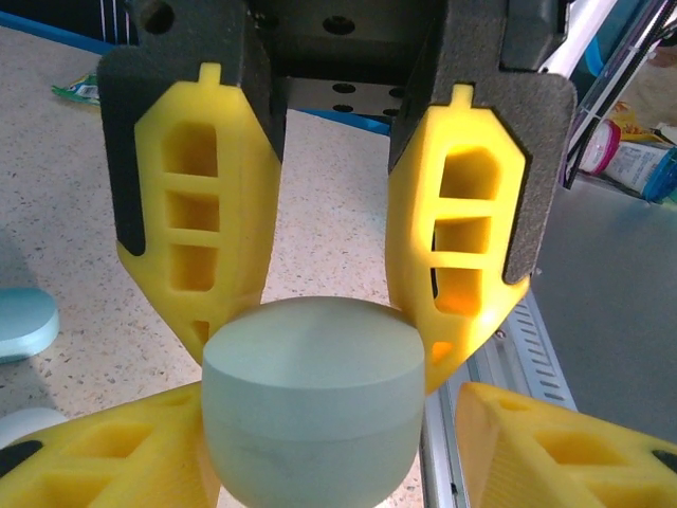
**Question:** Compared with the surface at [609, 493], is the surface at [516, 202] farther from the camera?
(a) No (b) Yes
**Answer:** b

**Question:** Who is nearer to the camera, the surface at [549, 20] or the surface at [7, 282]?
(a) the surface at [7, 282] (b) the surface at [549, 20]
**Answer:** b

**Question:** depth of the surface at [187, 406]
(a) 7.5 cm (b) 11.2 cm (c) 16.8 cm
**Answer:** a

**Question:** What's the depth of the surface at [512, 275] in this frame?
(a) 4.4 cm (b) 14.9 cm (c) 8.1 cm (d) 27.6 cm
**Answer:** c

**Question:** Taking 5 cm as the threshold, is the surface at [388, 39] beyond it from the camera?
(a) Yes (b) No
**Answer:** a

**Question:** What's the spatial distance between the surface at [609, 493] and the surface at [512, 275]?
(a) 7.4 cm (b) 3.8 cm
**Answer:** b

